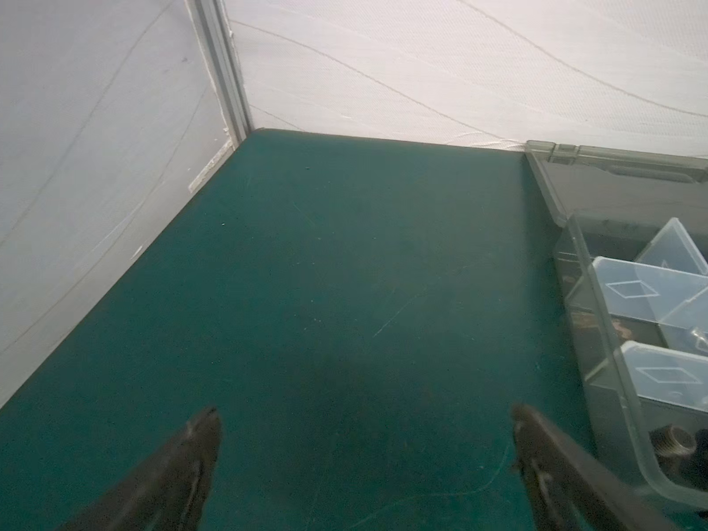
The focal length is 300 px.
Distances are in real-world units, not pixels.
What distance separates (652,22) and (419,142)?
0.27m

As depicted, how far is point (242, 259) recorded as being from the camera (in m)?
0.30

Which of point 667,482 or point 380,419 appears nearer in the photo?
point 667,482

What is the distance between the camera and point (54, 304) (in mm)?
277

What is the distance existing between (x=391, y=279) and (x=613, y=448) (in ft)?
0.59

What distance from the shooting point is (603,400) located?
179 millimetres

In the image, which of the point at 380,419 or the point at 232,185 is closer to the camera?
the point at 380,419

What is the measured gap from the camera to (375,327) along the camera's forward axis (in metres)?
0.24

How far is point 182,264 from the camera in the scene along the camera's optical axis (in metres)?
0.30

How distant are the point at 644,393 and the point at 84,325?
0.42 m

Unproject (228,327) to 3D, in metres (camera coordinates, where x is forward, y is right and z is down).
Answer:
(0.251, -0.102, 0.047)

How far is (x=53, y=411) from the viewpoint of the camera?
0.21 meters

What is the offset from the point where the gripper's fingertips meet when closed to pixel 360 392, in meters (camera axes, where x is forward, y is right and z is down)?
(0.118, 0.002, 0.035)

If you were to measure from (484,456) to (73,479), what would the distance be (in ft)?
0.82

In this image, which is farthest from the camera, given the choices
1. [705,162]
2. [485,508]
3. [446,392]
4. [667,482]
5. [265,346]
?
[705,162]

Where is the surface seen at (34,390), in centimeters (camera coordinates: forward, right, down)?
(22.4, -22.7, 8.3)

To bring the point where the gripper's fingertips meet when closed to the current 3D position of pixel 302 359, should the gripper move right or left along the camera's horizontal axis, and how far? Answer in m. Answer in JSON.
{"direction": "left", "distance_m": 0.042}

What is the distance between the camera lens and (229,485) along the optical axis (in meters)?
0.18

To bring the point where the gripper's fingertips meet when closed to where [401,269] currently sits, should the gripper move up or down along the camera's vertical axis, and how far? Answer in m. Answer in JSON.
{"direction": "up", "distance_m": 0.045}

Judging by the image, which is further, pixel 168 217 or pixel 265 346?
pixel 168 217

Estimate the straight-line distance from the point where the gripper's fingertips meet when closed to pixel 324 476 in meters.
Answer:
0.11

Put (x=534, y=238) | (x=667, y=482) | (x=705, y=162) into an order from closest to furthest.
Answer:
(x=667, y=482) → (x=534, y=238) → (x=705, y=162)

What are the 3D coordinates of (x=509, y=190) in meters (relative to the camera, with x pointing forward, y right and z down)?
(0.357, 0.193, -0.087)

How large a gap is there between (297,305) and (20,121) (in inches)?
9.97

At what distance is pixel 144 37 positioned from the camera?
0.33m

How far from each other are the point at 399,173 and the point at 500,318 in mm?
220

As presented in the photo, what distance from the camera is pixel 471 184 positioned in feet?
1.21
